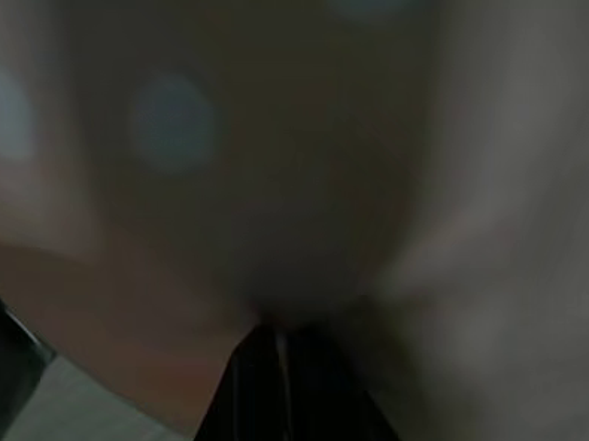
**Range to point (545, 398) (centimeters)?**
about 9.2 cm

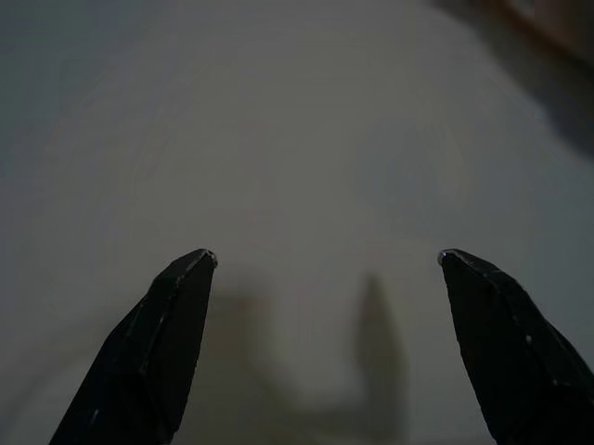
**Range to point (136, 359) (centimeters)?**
about 6.5 cm

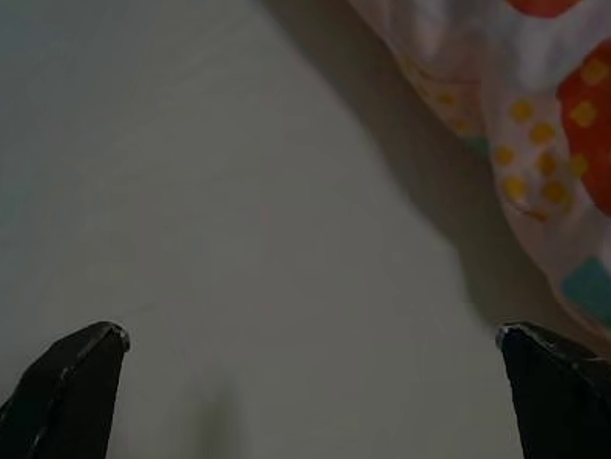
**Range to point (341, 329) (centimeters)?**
about 31.9 cm

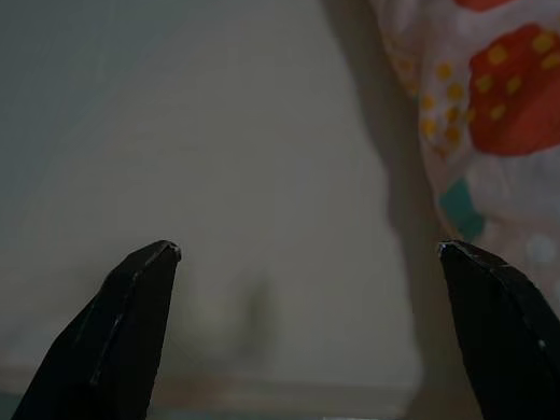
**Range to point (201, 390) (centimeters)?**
about 29.2 cm

